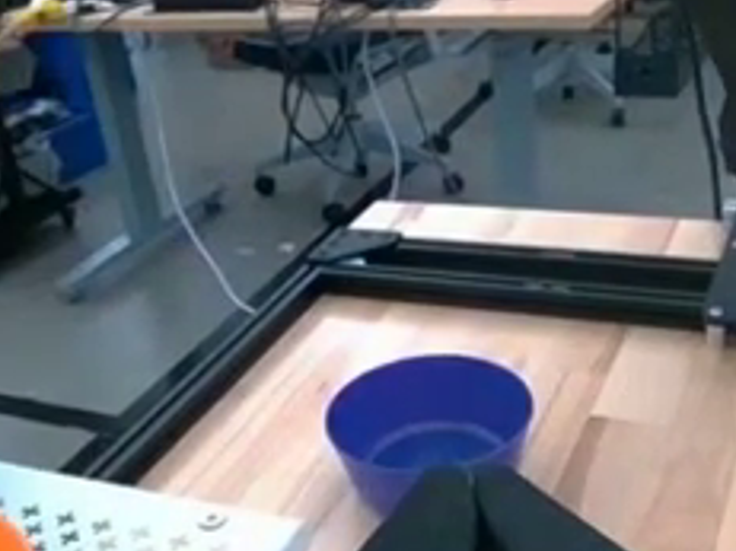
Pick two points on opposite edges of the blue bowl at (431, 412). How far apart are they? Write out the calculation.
Physical span ≈ 11.7 cm
Opposite edges: (342, 456), (523, 384)
Apparent span = √((523 - 342)² + (456 - 384)²) = 195 px
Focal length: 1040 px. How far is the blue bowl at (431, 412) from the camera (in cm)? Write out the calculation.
Depth = focal length · physical span / apparent span = 1040 · 11.7 / 195 = 62.4 cm
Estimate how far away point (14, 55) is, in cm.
342.0
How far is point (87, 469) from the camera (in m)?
0.64
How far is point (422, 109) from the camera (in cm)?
372.7
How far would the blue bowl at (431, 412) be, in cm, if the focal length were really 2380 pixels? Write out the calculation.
Depth = focal length · physical span / apparent span = 2380 · 11.7 / 195 = 142.8 cm
